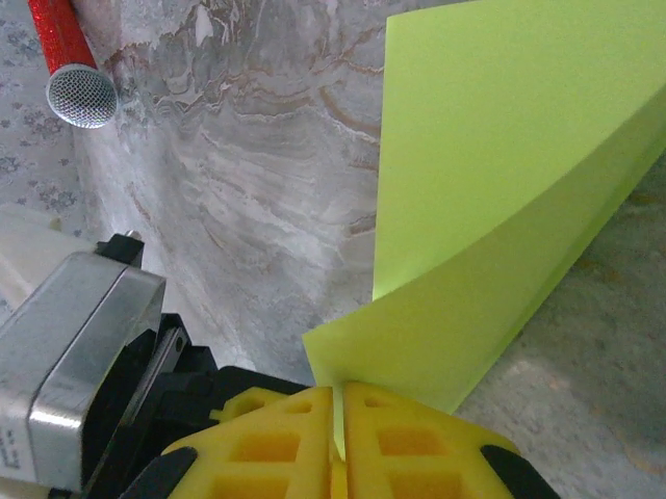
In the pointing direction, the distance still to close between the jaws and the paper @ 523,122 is 2 cm.
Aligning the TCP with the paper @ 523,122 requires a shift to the right.
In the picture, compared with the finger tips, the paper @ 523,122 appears higher.
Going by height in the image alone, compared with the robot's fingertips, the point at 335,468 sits lower.
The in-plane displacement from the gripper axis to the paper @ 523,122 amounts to 4 cm to the right and 6 cm up.
